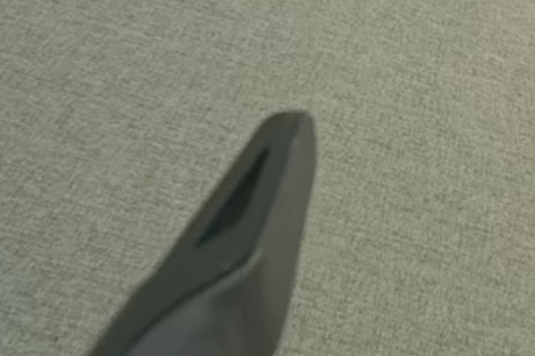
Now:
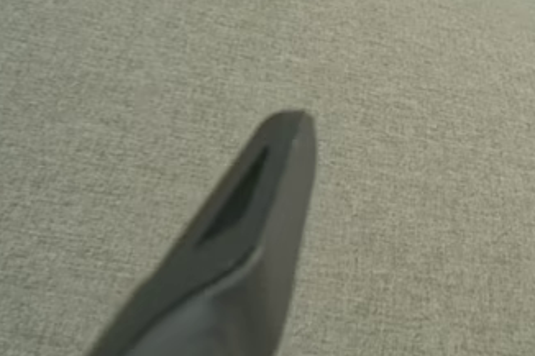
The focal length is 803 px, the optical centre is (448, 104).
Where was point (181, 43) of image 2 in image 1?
[397, 34]
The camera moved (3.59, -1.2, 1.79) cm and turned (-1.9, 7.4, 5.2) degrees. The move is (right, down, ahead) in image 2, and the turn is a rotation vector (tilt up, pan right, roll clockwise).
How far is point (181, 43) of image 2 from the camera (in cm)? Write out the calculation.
Same point in image 1: (397, 34)
Lens distortion: small
With the camera's turn undone = (397, 34) rotated by (1.9, -7.4, -5.2) degrees = (284, 15)
Parallax in x = 284 − 181 = 103 px
Pixels from centre = 284 − 448 = -164 px
Depth = (focal length × move right − pixels from centre × move ahead) ÷ parallax = (803 × 3.59 − (-164) × 1.79) ÷ 103 = (2882.77 − (-293.56)) ÷ 103 = 3176.33 ÷ 103 = 30.8 cm
